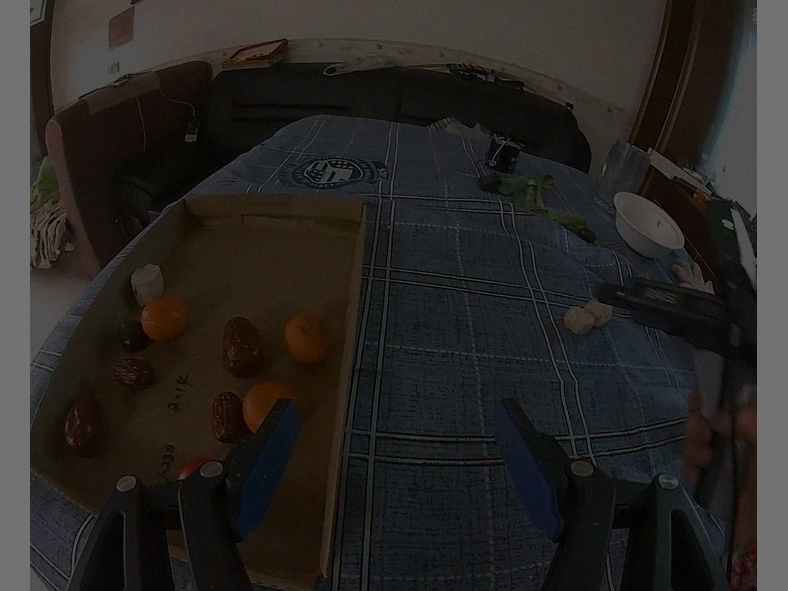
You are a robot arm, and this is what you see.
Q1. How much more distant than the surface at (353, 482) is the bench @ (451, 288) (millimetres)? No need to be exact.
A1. 130 millimetres

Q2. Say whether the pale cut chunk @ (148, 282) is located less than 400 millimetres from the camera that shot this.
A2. yep

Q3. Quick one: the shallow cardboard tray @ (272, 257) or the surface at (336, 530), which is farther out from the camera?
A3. the shallow cardboard tray @ (272, 257)

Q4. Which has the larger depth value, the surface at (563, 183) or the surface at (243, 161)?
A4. the surface at (563, 183)

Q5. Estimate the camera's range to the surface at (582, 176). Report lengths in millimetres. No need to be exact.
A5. 614 millimetres

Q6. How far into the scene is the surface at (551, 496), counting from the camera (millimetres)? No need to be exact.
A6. 61 millimetres

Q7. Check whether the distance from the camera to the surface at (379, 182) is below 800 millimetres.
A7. yep

